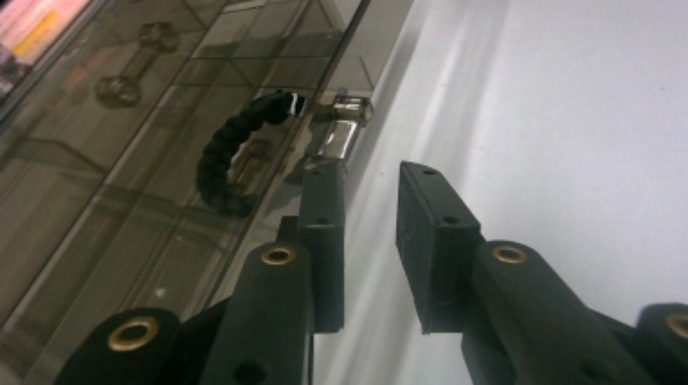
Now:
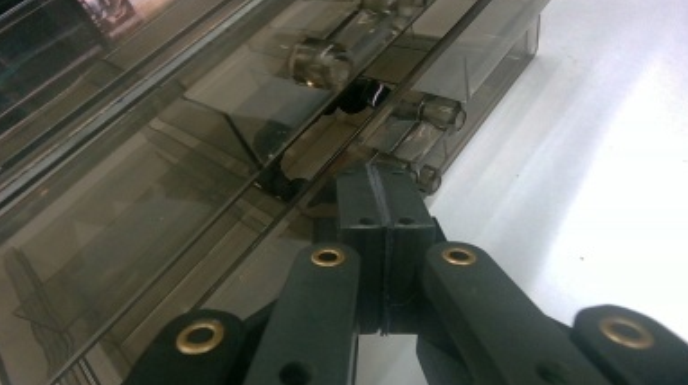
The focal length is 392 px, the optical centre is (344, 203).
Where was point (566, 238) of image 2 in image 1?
[373, 164]
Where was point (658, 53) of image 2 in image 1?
[429, 9]
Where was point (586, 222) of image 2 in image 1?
[385, 149]
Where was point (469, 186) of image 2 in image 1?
hidden
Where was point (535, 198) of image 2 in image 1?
hidden
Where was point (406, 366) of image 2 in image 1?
hidden
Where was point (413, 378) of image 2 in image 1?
hidden
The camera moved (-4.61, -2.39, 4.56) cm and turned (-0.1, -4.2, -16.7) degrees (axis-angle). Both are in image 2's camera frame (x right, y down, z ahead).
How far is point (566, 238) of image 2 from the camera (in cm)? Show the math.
Match in image 1: (373, 164)
Lens distortion: small
Without the rotation = (373, 164) rotated by (0.1, 4.2, 16.7) degrees = (412, 177)
Parallax in x = 412 − 566 = -154 px
Pixels from centre = 412 − 344 = 68 px
Depth = (focal length × move right − pixels from centre × move ahead) ÷ parallax = (392 × (-4.61) − 68 × 4.56) ÷ (-154) = (-1807.12 − 310.08) ÷ (-154) = -2117.2 ÷ (-154) = 13.7 cm
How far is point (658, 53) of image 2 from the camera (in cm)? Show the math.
Match in image 1: (429, 9)
Lens distortion: small
Without the rotation = (429, 9) rotated by (0.1, 4.2, 16.7) degrees = (513, 41)
Parallax in x = 513 − 658 = -145 px
Pixels from centre = 513 − 344 = 169 px
Depth = (focal length × move right − pixels from centre × move ahead) ÷ parallax = (392 × (-4.61) − 169 × 4.56) ÷ (-145) = (-1807.12 − 770.64) ÷ (-145) = -2577.76 ÷ (-145) = 17.8 cm
